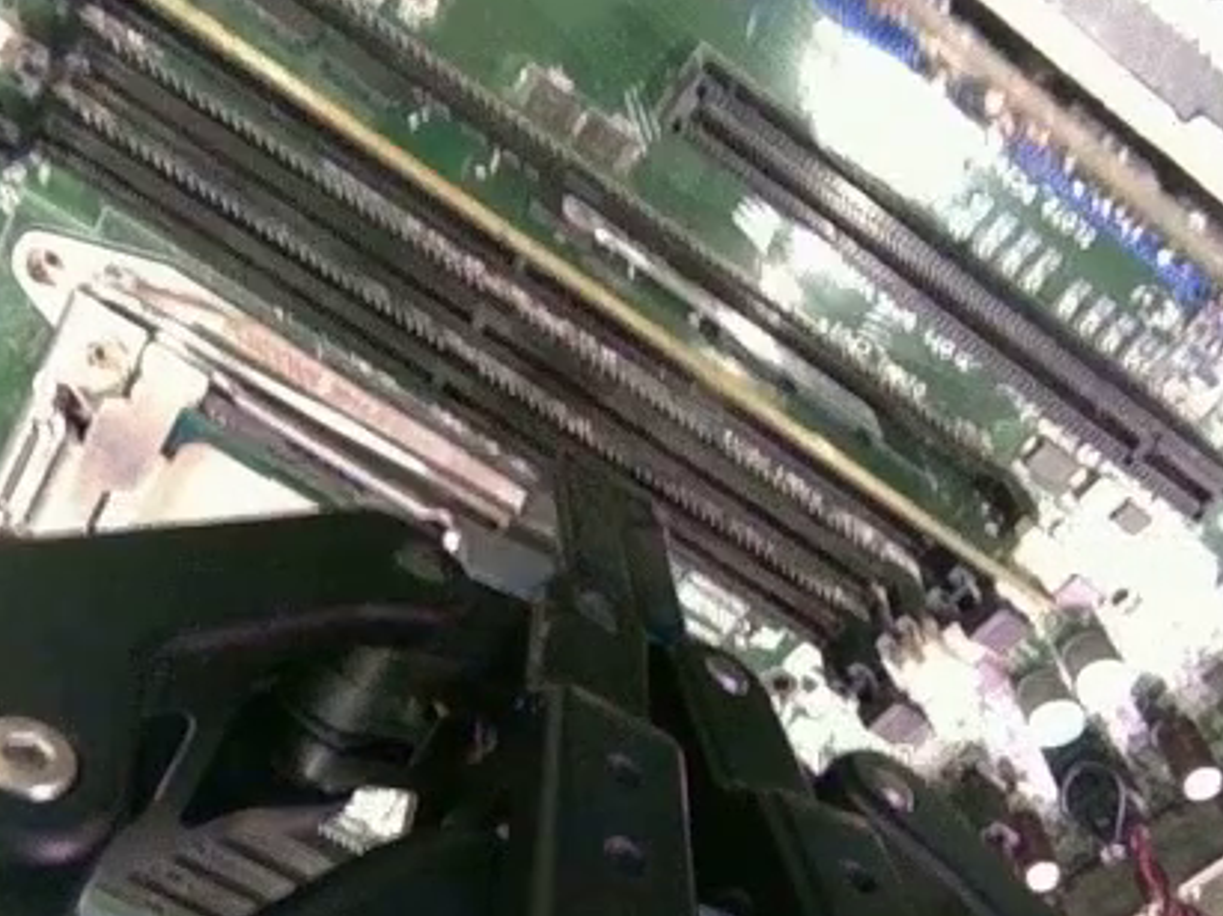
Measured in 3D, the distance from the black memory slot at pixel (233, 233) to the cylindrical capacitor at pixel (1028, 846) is 15.7cm.
